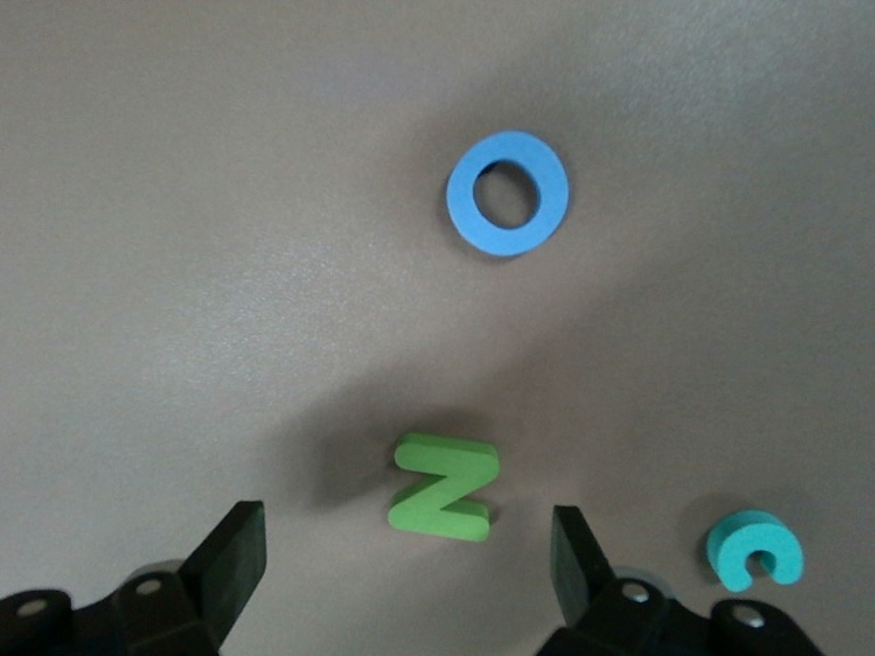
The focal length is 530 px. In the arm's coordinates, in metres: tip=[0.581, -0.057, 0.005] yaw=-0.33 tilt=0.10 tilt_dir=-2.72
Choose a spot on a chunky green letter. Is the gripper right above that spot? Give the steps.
Chunky green letter: pixel (460, 465)
Going straight down, the gripper lands at: (409, 531)
Offset right in the image ≈ 0.017 m
Offset up in the image ≈ 0.023 m
Image right, in the arm's axes = (cos(yaw), sin(yaw)) = (cos(-0.33), sin(-0.33)) = (0.946, -0.324)
Image up, in the arm's axes = (-sin(yaw), cos(yaw)) = (0.324, 0.946)
Move = offset right × image right + offset up × image up = 0.017 × (0.946, -0.324) + 0.023 × (0.324, 0.946) = (0.024, 0.016) m
New position = tip + move = (0.581, -0.057) + (0.024, 0.016) = (0.605, -0.041) m
Length of the move = √(0.024² + 0.016²) = 0.029 m
Lined up (within 0.02 m)? 0.029 ≥ 0.02, so no
